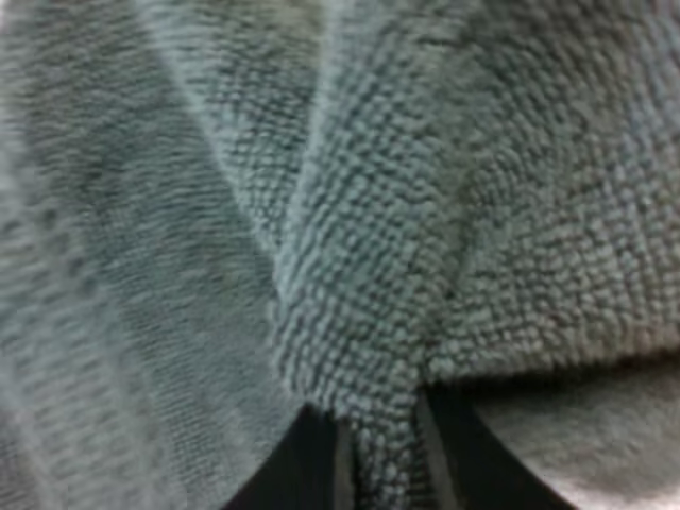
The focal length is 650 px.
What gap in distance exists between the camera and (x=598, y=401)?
130 millimetres

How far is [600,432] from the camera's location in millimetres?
130

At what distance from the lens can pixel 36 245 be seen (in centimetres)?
16.0

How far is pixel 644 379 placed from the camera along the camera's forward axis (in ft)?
0.433

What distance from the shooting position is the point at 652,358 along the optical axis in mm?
131

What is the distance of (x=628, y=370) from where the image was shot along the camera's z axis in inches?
5.18

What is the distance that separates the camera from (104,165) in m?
0.160

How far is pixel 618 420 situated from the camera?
0.130 meters
